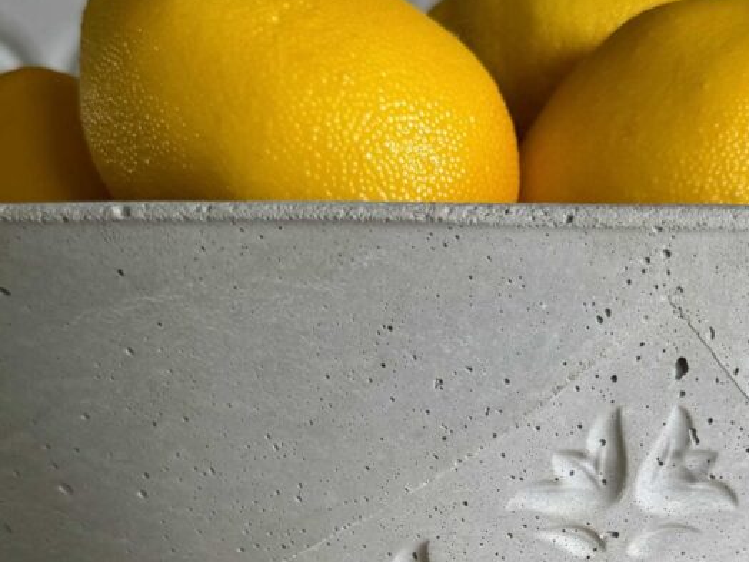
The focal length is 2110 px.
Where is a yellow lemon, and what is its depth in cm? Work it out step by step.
Pixel: (283, 87)
Edge pixels: (80, 52), (511, 125)
Span in pixels = sqrt((511 - 80)^2 + (125 - 52)^2) = 437 px
Real span ≈ 8.3 cm
Distance from the camera = focal length * real span / span in pixels = 2110 * 8.3 / 437 = 40.1 cm
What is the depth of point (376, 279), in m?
0.380
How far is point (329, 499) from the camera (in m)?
0.399
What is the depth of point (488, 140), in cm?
41.4
